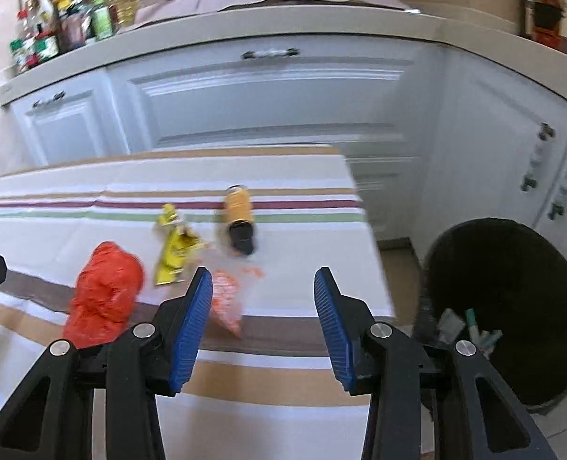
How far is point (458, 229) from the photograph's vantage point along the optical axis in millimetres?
330

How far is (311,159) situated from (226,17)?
1.264ft

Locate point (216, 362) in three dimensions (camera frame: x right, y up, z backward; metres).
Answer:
(-0.040, -0.082, -0.163)

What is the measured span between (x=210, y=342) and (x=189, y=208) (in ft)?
0.48

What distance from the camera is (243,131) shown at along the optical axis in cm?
65.5

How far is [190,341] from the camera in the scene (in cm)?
8.5

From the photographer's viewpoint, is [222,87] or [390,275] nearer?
[222,87]

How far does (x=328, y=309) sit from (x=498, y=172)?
53.8 centimetres

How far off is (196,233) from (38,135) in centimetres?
76.3

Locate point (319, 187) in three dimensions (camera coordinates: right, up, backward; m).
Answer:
(0.037, 0.042, -0.291)

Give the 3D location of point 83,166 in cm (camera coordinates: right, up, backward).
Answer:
(-30.5, 9.2, -36.3)

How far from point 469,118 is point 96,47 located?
0.84 metres

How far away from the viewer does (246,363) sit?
0.16 metres

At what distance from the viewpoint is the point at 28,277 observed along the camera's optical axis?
0.20m

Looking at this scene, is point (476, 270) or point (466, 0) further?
point (466, 0)

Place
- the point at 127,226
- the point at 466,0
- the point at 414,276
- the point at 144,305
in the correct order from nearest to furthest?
the point at 144,305 → the point at 127,226 → the point at 466,0 → the point at 414,276

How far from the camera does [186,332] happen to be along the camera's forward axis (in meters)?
0.08

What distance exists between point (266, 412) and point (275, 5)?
0.65 metres

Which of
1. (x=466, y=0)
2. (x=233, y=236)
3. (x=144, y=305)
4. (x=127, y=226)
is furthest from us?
(x=466, y=0)

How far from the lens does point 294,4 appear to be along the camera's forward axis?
0.47 meters

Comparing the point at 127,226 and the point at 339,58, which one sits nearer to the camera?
the point at 127,226

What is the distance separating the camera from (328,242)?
0.768ft

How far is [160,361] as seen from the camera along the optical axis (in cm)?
6.9
